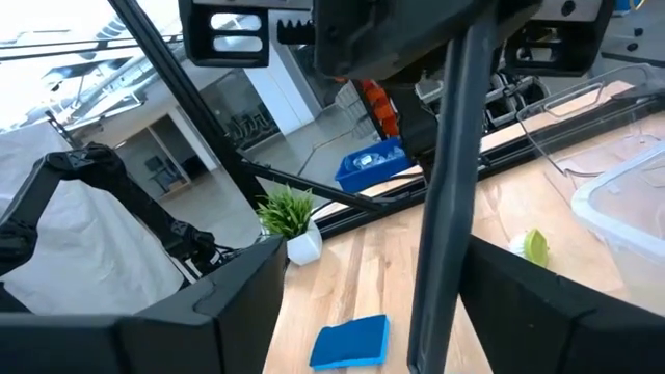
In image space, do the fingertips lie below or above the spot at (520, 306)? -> above
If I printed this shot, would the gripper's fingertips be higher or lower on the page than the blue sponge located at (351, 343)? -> higher
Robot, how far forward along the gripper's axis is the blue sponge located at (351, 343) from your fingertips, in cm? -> approx. 23.6 centimetres
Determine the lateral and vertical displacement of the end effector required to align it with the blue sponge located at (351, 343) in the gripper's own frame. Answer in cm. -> right: 1.2 centimetres; down: 28.3 centimetres
